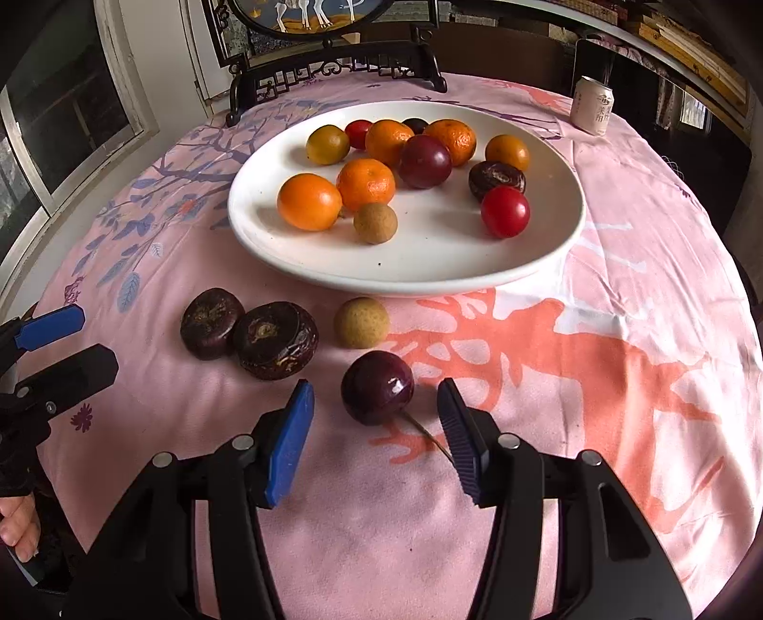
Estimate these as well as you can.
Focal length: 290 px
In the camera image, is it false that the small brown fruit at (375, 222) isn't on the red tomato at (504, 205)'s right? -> no
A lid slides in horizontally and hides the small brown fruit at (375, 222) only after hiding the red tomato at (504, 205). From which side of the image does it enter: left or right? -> right
